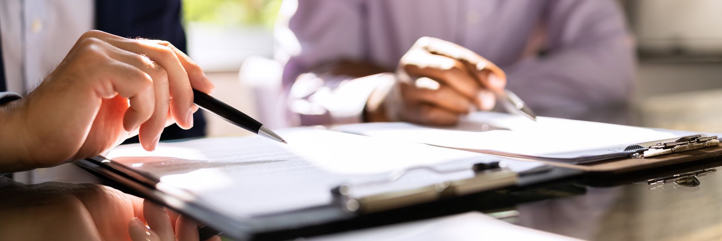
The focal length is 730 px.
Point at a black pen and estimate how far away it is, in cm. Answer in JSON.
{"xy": [232, 115], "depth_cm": 62.5}
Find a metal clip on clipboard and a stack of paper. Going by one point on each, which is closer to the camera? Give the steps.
Metal clip on clipboard: at (426, 192), depth ≈ 44.4 cm
Stack of paper: at (521, 135), depth ≈ 67.1 cm
Depths: 44.4 < 67.1
Closer: metal clip on clipboard
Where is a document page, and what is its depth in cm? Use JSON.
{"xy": [293, 167], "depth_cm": 52.0}
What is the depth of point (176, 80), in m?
0.600
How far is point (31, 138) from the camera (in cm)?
56.3
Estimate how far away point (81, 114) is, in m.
0.556
